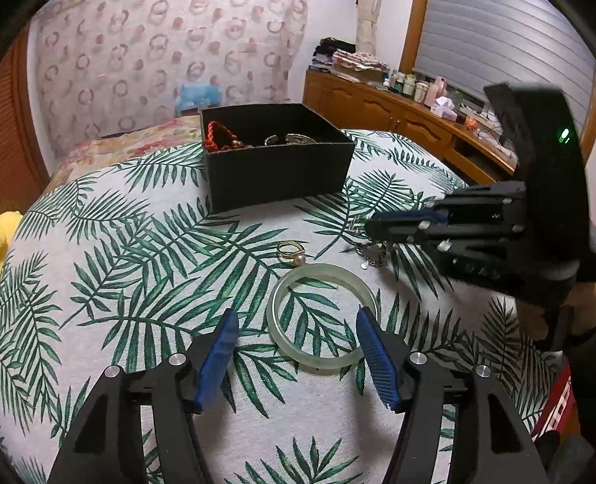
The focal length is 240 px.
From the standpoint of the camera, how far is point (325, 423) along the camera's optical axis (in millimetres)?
98

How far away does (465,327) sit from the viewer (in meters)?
0.146

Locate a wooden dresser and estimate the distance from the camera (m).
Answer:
(395, 113), 1.219 m

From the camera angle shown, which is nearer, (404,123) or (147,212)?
(147,212)

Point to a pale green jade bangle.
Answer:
(324,317)

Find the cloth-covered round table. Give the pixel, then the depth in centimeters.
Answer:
(106, 260), 14.5 centimeters

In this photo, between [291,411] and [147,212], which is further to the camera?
[147,212]

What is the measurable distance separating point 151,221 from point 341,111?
1.828 metres

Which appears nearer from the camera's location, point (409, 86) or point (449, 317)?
point (449, 317)

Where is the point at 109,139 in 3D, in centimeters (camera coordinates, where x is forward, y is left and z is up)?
(91.1, 104.1, 58.7)

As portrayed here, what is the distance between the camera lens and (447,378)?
60mm

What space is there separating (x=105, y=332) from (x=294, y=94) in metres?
2.351

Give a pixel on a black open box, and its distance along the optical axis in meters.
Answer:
[276,163], 0.181 meters

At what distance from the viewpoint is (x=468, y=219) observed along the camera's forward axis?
14.0cm

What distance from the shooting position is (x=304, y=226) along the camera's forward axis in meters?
0.195

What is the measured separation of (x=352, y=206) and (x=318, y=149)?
0.222 feet

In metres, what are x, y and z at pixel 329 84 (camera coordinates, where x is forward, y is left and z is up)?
(1.629, -0.257, 1.301)

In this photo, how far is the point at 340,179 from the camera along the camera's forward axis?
0.725 ft

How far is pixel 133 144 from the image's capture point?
0.905 meters

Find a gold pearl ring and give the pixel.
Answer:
[292,252]

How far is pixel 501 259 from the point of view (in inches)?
3.23

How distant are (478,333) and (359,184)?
19.3 cm
